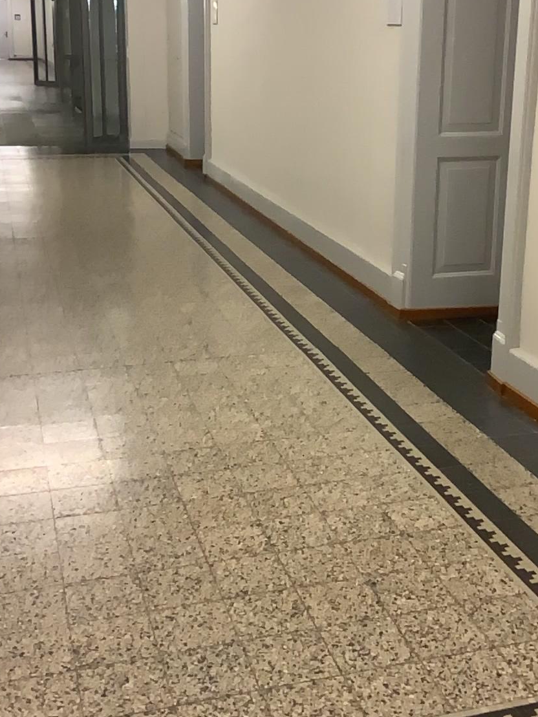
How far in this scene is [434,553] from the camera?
3.09 m

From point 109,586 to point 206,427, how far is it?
1.14 m

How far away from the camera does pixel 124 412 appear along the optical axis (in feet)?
13.5

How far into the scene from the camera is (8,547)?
3127mm

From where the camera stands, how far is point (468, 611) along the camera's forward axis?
279 cm

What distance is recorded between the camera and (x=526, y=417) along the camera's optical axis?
4.11 meters

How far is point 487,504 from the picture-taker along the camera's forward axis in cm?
337

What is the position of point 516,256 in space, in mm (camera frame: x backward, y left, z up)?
(-4176, -1021, 413)

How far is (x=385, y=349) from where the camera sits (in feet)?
16.2

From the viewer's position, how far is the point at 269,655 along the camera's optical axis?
2.62 meters

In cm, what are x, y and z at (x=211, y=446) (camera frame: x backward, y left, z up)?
(-382, 21, -32)

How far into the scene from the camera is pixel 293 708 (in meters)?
2.43

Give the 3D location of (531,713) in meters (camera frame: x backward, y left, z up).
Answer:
(-2.39, -0.59, -0.80)
